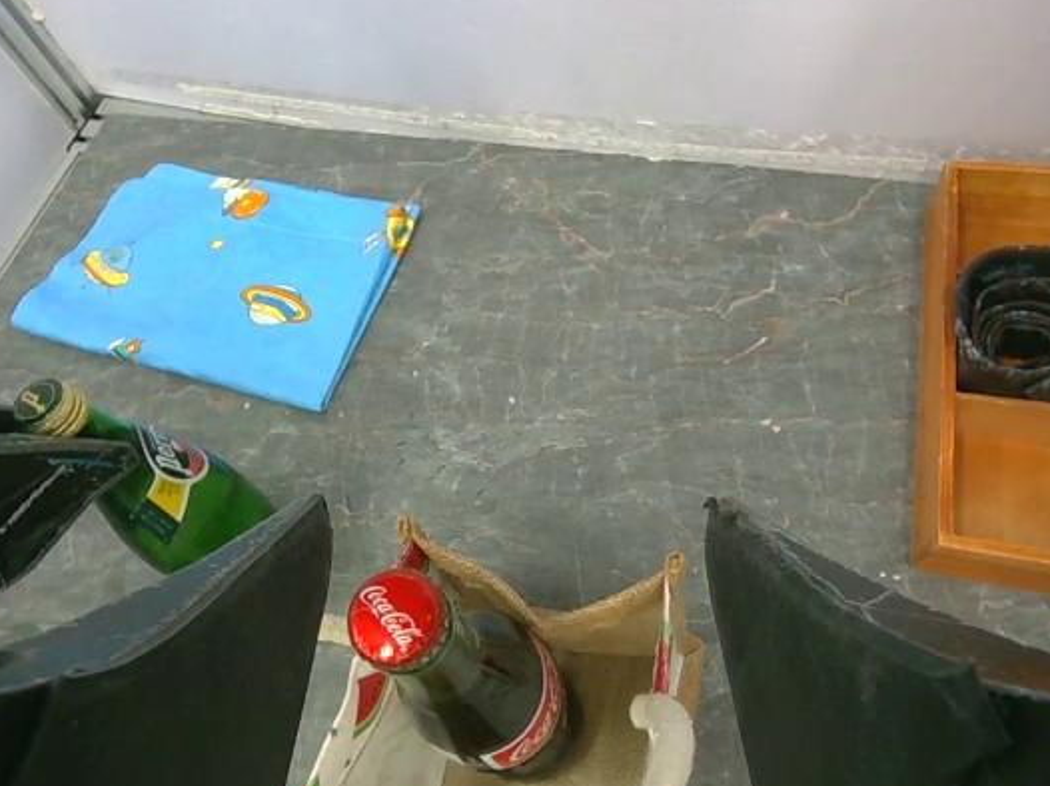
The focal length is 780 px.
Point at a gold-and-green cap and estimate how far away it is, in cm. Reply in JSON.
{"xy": [48, 407], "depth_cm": 32.9}
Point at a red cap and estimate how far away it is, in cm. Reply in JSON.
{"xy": [398, 613], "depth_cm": 20.7}
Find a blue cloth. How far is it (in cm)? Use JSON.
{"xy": [242, 284], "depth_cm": 58.5}
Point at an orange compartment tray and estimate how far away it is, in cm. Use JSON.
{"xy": [1037, 493], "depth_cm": 43.1}
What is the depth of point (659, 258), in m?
0.55
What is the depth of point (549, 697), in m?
0.30
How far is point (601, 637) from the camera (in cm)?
33.7
